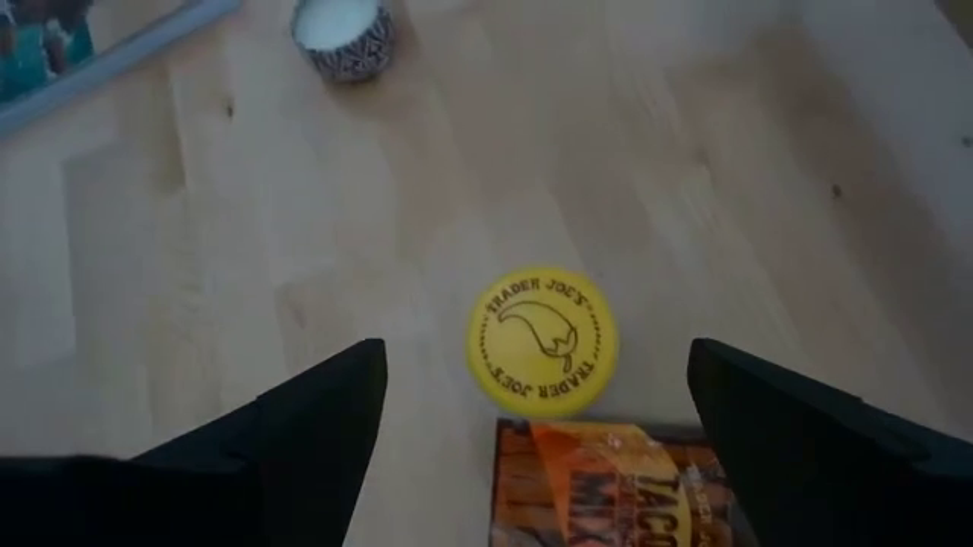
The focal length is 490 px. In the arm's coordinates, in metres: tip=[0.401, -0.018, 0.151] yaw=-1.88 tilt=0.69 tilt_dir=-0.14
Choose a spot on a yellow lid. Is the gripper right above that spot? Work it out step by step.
Yellow lid: at (541, 339)
Spot straight below the gripper: (545, 380)
Error right in the picture ≈ -0.001 m
Error up in the picture ≈ 0.012 m
Picture right, in the arm's axes = (cos(yaw), sin(yaw)) = (cos(-1.88), sin(-1.88)) = (-0.304, -0.953)
Picture up, in the arm's axes = (-sin(yaw), cos(yaw)) = (0.953, -0.304)
Move = error right * picture right + error up * picture up = -0.001 * (-0.304, -0.953) + 0.012 * (0.953, -0.304) = (0.012, -0.003) m
Target = tip + move = (0.401, -0.018) + (0.012, -0.003) = (0.413, -0.021) m
Distance to move = sqrt(0.012^2 + (-0.003)^2) = 0.012 m
Lined up (within 0.02 m)? 0.012 < 0.02, so yes
